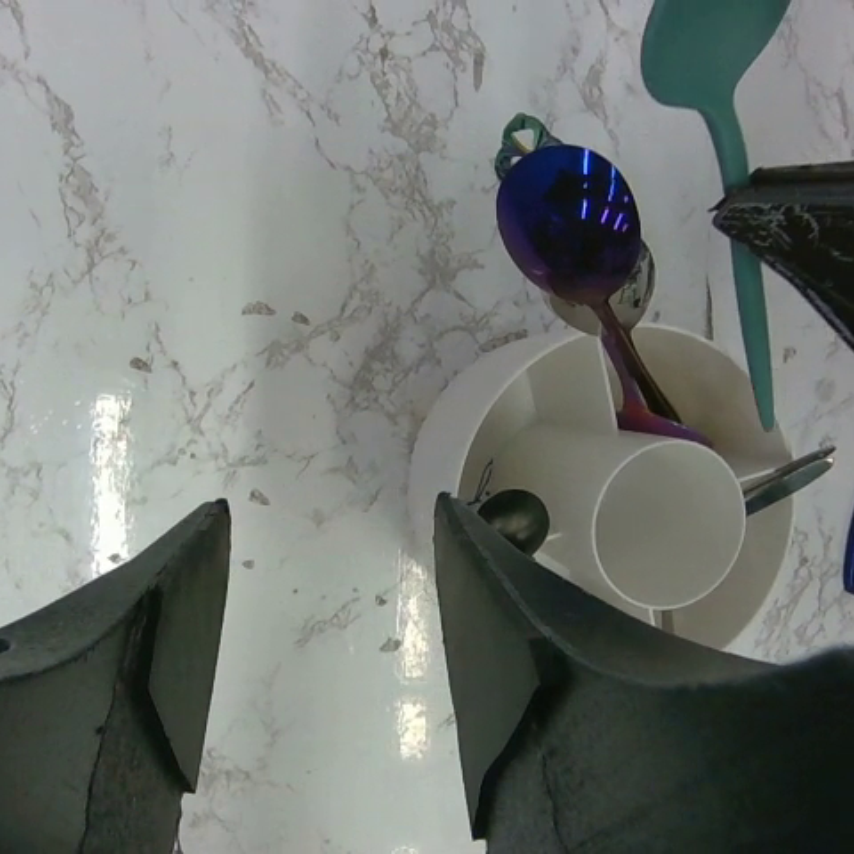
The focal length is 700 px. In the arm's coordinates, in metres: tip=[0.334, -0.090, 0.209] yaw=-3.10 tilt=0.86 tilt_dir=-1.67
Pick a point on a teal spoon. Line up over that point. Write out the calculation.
Teal spoon: pixel (701, 43)
Where the gripper would land: (270, 456)
Gap right in the picture ≈ 0.096 m
Gap up in the picture ≈ 0.113 m
Picture right, in the arm's axes = (cos(yaw), sin(yaw)) = (cos(-3.10), sin(-3.10)) = (-0.999, -0.042)
Picture up, in the arm's axes = (-sin(yaw), cos(yaw)) = (0.042, -0.999)
Move = gap right · picture right + gap up · picture up = 0.096 · (-0.999, -0.042) + 0.113 · (0.042, -0.999) = (-0.091, -0.117) m
Goal = tip + move = (0.334, -0.090) + (-0.091, -0.117) = (0.243, -0.207) m
Distance to move = √((-0.091)² + (-0.117)²) = 0.148 m
Already lined up (within 0.02 m)? 0.148 ≥ 0.02, so no
